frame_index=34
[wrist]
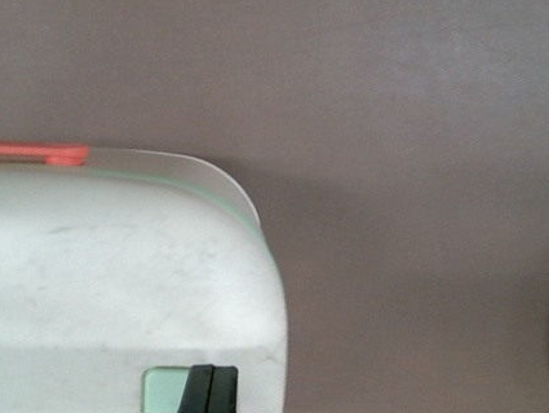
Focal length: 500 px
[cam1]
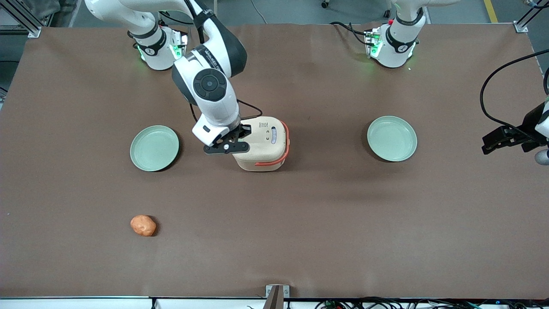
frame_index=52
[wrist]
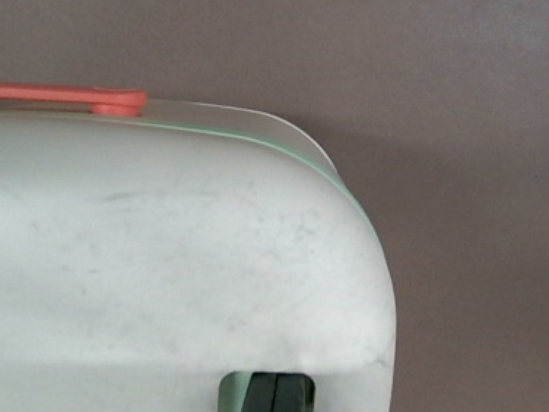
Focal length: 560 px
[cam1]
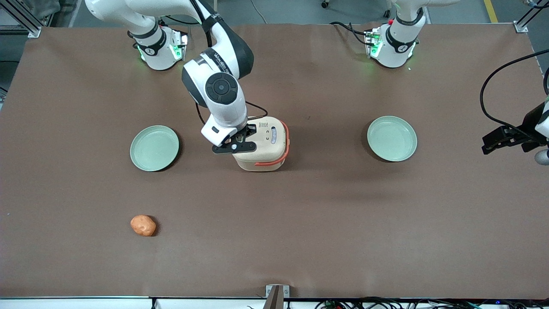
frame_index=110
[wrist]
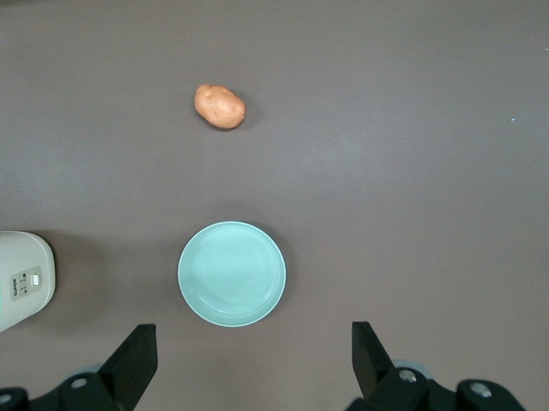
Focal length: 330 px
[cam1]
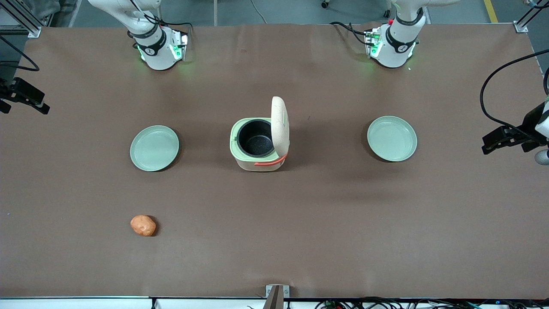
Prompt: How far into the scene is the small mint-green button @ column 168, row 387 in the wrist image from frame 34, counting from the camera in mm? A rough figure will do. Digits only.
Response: 183

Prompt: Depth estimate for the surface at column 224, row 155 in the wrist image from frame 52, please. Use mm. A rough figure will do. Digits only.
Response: 148

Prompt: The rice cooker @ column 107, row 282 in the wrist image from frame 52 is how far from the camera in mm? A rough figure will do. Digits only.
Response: 143

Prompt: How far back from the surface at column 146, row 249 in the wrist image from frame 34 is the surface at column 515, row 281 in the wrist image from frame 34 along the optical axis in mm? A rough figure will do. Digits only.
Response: 201

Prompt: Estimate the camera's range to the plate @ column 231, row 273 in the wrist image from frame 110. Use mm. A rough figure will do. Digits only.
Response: 626

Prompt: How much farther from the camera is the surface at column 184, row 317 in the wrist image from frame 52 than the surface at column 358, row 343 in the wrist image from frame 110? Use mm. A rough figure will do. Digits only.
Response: 21

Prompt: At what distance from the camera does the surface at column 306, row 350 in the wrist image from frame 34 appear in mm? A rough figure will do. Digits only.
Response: 375

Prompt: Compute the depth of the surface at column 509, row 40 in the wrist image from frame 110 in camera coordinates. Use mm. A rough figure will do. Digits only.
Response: 611

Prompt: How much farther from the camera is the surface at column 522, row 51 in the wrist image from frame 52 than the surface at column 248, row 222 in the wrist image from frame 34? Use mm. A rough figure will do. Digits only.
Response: 109

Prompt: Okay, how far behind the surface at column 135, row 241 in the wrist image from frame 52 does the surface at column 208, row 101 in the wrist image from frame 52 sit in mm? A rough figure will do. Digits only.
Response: 180

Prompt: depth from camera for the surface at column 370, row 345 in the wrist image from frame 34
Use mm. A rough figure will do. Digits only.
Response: 377

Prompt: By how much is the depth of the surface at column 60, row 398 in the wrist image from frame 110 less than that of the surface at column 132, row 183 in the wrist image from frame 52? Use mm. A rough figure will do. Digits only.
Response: 52

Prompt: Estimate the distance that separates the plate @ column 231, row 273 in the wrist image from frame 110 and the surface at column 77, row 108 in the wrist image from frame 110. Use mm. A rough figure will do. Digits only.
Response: 428

